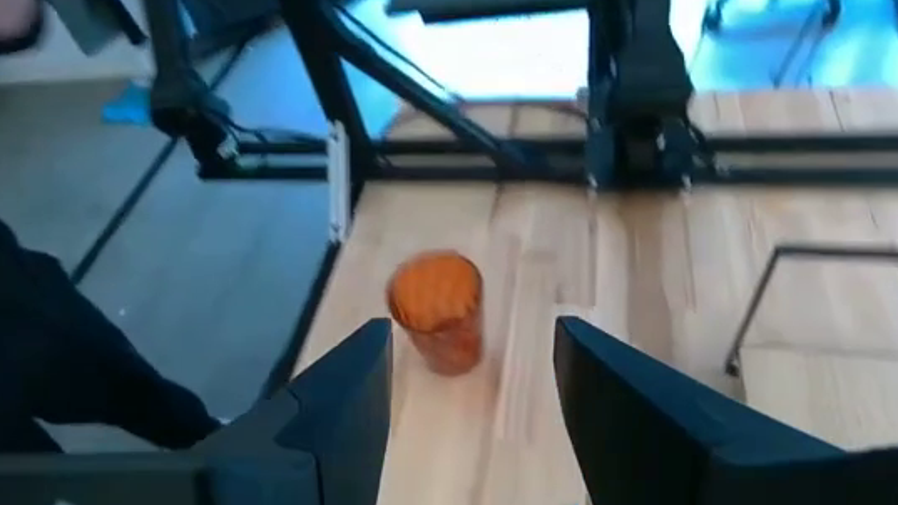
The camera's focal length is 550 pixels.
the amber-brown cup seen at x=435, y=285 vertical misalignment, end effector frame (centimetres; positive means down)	16.0
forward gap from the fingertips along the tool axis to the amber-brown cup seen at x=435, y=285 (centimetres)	37.7
